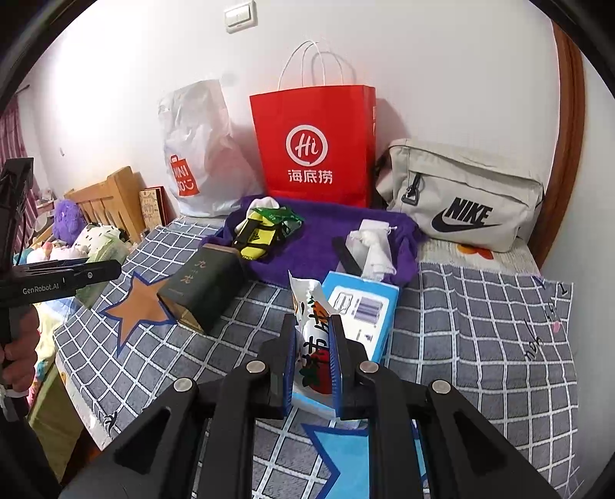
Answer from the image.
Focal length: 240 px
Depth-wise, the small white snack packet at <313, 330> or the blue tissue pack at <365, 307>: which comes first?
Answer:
the small white snack packet
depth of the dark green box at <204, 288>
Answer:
282 mm
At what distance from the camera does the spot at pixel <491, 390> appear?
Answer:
190 mm
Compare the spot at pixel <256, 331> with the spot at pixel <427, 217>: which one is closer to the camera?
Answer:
the spot at pixel <256, 331>
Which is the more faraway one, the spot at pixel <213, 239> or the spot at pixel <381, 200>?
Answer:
the spot at pixel <381, 200>
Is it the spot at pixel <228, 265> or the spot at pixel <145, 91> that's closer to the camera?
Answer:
the spot at pixel <228, 265>
